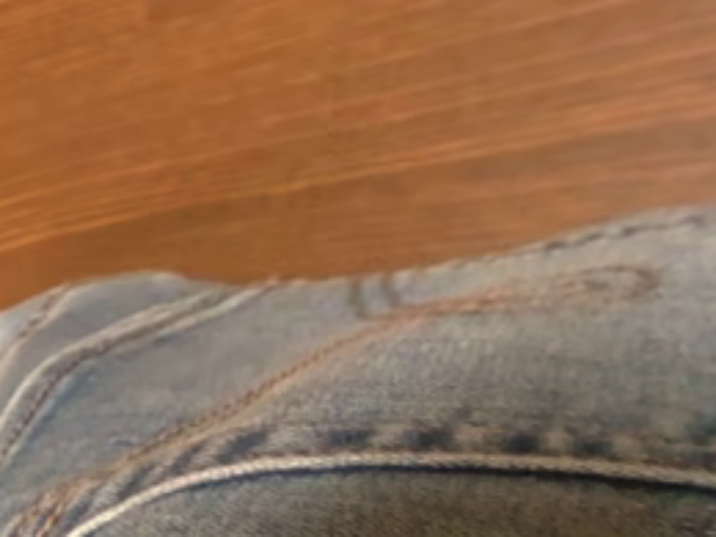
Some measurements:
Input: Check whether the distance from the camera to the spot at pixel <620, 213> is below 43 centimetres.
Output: yes
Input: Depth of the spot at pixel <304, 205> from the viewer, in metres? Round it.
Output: It's roughly 0.31 metres from the lens.
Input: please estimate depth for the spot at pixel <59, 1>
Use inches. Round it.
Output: Its depth is about 15 inches.
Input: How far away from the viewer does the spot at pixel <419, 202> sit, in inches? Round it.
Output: About 12 inches from the camera.
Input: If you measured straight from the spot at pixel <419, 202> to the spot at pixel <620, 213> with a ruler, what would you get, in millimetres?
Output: About 58 millimetres.
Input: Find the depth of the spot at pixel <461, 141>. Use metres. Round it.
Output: 0.30 metres, roughly.
